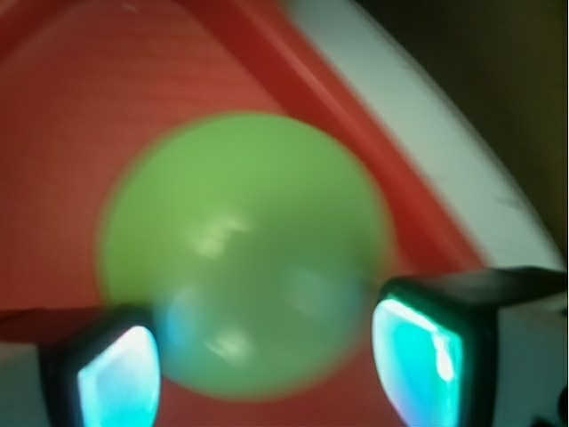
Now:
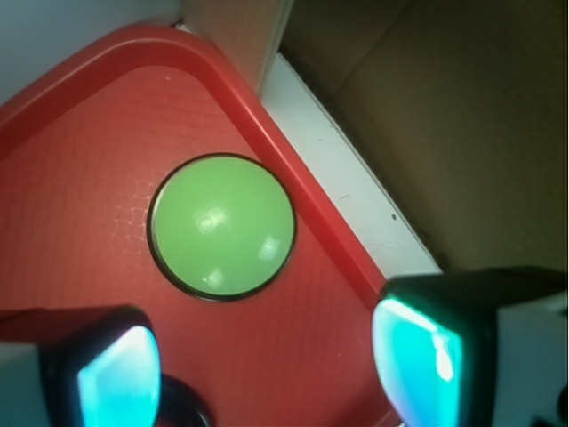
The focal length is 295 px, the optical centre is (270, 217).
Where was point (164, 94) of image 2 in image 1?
[125, 34]
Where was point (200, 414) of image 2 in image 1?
out of view
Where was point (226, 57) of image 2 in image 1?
out of view
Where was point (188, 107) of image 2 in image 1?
[166, 49]
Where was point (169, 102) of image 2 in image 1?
[133, 46]
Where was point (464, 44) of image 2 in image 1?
out of view
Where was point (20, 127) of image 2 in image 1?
out of view
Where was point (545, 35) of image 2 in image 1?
out of view
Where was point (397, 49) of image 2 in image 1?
out of view
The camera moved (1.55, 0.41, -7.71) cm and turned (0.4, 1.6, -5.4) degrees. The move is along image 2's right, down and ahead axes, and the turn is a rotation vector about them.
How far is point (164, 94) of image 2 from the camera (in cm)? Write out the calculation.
Same point in image 1: (125, 34)
Lens distortion: too large to triangulate
Estimated depth ≈ 18.1 cm
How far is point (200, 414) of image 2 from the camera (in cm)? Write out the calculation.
Same point in image 1: out of view, so can't triangulate
Estimated depth ≈ 16.7 cm
